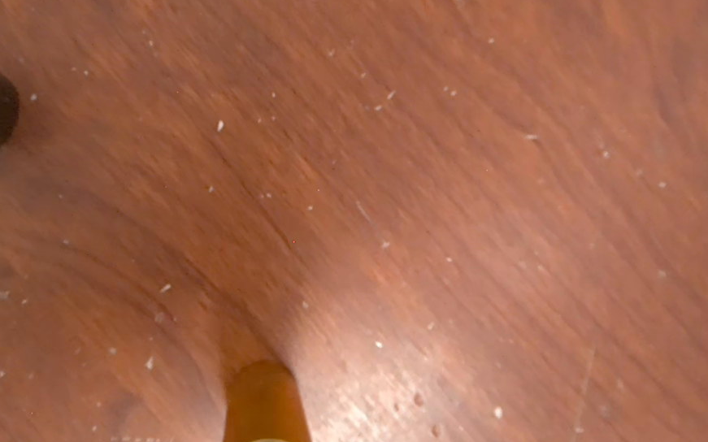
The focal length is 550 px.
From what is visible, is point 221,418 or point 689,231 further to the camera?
point 689,231

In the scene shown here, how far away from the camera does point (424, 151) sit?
13.8cm

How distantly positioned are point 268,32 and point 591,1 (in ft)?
0.27

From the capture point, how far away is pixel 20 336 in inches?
4.74

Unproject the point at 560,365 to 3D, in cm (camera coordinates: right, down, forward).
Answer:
(5.3, 3.5, 15.7)

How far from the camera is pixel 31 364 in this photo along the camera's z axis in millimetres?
122

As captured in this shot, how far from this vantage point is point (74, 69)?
0.11m

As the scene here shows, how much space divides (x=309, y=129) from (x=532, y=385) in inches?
3.42

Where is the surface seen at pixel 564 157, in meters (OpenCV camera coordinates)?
(0.052, -0.016, 0.148)

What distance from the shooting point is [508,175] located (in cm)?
14.5

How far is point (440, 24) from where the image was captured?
134 mm

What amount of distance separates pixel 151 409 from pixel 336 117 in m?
0.08

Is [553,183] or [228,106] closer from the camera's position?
[228,106]

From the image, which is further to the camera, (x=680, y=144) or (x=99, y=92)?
(x=680, y=144)

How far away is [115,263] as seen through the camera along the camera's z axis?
0.12 metres

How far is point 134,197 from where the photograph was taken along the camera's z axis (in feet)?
0.40

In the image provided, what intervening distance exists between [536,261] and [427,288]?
0.03 meters
